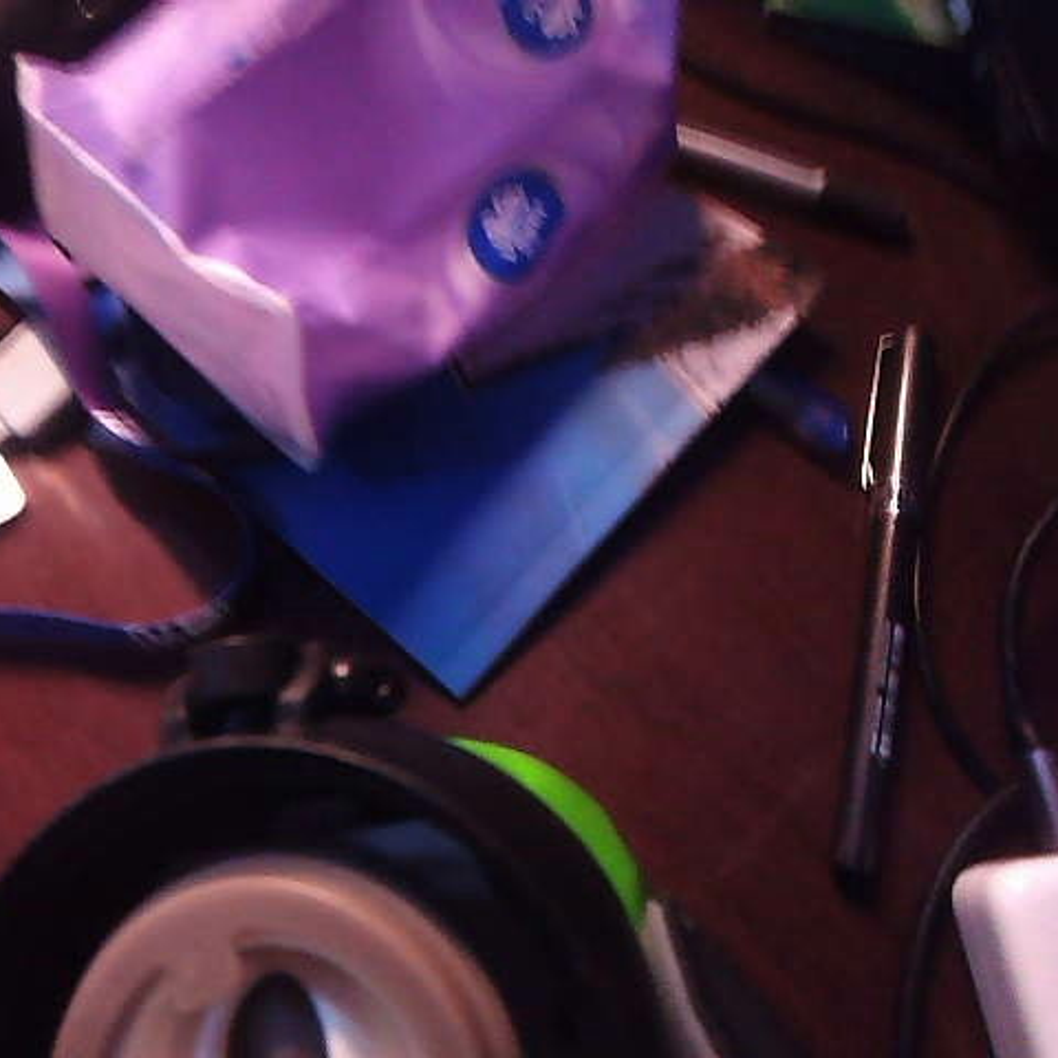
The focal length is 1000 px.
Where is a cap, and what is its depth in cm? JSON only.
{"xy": [292, 929], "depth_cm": 8.2}
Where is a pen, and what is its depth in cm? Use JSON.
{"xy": [873, 640], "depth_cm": 23.3}
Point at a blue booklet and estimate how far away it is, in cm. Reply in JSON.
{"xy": [527, 519], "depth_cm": 25.2}
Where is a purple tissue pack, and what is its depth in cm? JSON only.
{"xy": [364, 186], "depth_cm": 21.7}
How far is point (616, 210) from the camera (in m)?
0.24
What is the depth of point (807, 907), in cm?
21.9
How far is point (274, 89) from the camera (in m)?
0.21
